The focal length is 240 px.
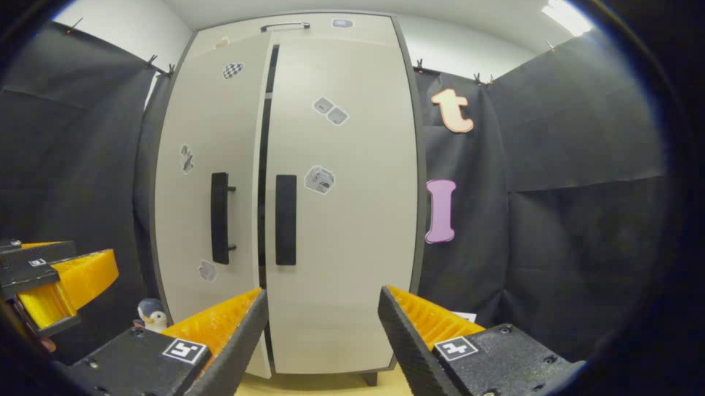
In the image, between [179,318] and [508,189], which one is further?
[508,189]

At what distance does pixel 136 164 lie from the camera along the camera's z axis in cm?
68.5

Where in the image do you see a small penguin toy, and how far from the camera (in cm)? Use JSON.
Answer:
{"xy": [148, 312], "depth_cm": 35.7}

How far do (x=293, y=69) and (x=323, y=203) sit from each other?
0.935ft

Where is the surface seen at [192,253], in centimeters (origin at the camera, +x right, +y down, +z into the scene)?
(-26.6, 10.7, 31.5)

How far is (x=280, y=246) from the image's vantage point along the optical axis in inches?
13.34

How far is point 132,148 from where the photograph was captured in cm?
65.9

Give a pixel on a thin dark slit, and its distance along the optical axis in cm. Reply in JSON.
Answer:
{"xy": [262, 195], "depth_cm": 33.8}

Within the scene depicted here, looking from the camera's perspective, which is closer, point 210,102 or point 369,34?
point 210,102

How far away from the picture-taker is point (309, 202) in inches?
13.86

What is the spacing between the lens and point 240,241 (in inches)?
12.31

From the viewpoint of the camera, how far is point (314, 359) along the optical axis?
0.355 metres

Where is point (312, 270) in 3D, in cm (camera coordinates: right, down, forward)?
(-6.2, 13.2, 35.2)

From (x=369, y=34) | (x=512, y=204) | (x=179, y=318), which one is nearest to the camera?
(x=179, y=318)

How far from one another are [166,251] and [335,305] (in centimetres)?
32.9

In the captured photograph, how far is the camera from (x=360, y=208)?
1.215 ft

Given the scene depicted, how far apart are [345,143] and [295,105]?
4.42 inches

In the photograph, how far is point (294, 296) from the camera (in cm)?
34.6

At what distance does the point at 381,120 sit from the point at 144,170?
976mm
